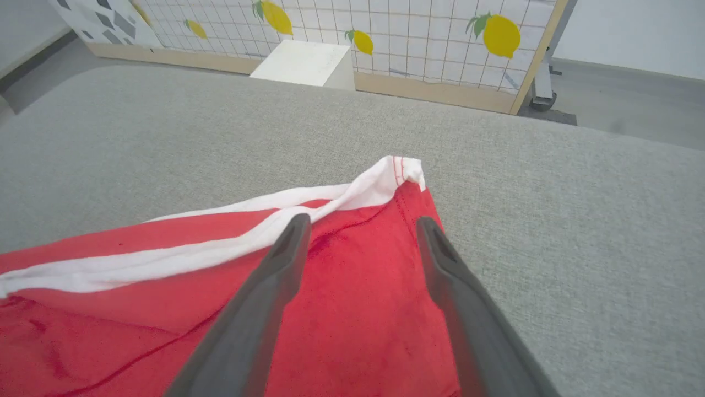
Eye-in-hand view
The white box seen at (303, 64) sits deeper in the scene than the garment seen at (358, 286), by 57.2 cm.
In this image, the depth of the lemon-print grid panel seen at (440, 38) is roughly 64.5 cm.
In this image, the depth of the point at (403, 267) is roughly 16.2 cm.
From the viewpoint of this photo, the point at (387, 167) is 16.9 cm away.
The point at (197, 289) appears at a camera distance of 15.4 cm.
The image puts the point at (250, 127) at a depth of 26.4 cm.
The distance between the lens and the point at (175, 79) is 34.1 cm.
